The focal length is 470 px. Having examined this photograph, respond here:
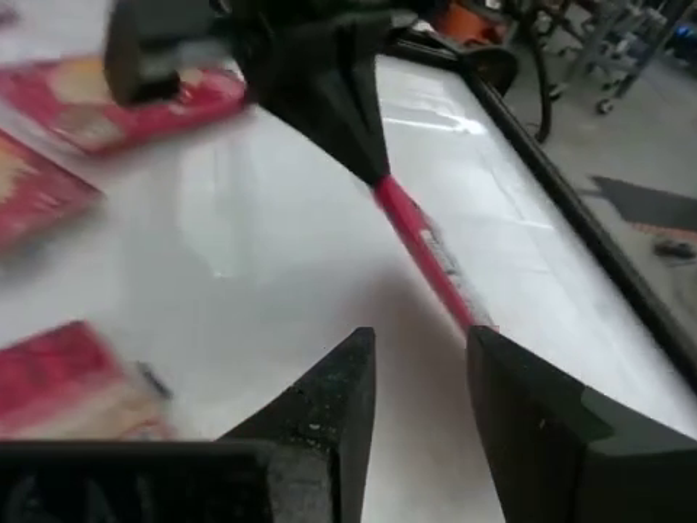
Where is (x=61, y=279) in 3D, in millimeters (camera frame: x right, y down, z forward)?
(-140, 9, 237)

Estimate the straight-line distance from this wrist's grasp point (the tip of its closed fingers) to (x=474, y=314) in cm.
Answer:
9.5

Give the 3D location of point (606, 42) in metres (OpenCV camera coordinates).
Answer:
(1.852, -1.570, 3.274)

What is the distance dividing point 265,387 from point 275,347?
23mm

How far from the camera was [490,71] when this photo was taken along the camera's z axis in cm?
62.9

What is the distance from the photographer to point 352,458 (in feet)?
0.229

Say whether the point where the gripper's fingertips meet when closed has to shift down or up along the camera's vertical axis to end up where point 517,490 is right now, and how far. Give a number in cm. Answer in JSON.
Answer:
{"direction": "down", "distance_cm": 1.8}

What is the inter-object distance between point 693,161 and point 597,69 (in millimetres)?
1048

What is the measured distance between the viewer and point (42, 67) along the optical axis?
33.0 cm

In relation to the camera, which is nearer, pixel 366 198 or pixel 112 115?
pixel 112 115

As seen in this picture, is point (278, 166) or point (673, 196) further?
point (673, 196)

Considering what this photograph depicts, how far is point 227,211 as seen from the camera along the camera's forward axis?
1.007 ft

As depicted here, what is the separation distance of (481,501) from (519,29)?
3.506 metres

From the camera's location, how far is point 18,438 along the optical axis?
17.5 centimetres

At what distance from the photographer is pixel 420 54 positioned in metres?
0.598

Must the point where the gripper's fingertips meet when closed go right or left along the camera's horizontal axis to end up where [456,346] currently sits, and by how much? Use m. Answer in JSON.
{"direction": "right", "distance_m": 0.051}

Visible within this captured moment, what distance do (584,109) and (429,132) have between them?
133.89 inches

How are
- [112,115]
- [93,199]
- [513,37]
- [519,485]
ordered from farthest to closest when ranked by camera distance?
[513,37] > [112,115] > [93,199] > [519,485]

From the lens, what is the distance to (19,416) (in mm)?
180

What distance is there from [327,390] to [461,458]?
194 mm

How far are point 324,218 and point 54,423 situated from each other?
20.1 centimetres

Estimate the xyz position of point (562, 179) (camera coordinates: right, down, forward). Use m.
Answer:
(0.221, -0.085, 0.474)

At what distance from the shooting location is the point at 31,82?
31.7 cm

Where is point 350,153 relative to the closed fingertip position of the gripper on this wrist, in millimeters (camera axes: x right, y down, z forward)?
(-15, -72, 121)

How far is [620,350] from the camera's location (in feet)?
1.111

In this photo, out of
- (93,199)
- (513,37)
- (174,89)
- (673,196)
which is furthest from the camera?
(513,37)

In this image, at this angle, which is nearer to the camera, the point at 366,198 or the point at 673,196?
the point at 366,198
